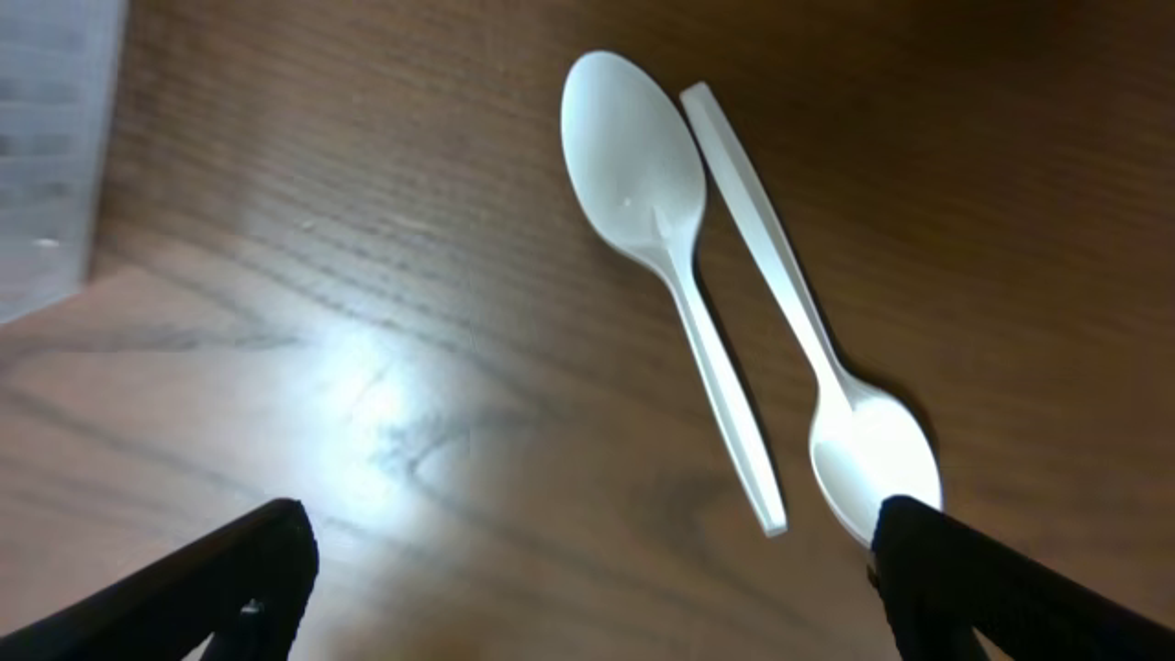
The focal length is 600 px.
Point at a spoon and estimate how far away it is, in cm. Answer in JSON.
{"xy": [630, 153], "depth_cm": 17.4}
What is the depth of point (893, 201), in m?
0.18
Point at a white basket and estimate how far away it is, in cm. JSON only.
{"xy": [59, 33], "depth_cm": 16.4}
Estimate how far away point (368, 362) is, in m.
0.19
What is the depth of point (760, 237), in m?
0.18
